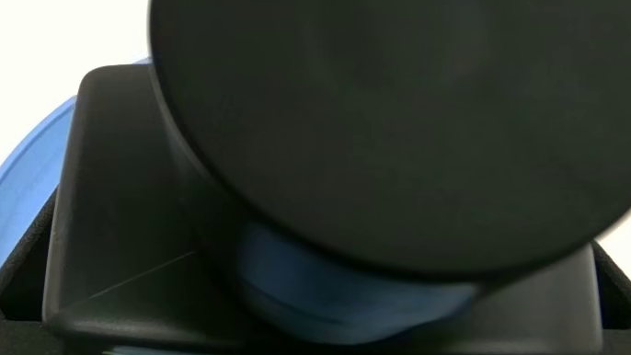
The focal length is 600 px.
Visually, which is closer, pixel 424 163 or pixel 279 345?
pixel 424 163

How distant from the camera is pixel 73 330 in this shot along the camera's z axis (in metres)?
0.068

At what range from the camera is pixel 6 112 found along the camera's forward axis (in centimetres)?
25.2

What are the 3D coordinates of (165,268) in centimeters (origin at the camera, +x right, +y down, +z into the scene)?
(-1.8, 1.1, 7.2)

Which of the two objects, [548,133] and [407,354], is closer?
[548,133]

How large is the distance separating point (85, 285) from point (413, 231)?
44mm

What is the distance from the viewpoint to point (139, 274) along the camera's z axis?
71 mm

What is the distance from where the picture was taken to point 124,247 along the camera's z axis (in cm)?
7.2

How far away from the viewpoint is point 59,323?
69mm

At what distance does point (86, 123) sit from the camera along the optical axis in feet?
0.257

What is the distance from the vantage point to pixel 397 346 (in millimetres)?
71

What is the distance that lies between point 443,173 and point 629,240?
0.752 feet

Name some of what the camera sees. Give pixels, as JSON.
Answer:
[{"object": "bottle", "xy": [327, 308]}]

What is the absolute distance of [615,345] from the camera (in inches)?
3.24

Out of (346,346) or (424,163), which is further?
(346,346)

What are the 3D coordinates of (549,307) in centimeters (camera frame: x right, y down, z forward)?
(2.8, 1.6, 7.5)

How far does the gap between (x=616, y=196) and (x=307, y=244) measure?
0.076 feet

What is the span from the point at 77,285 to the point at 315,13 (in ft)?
0.147
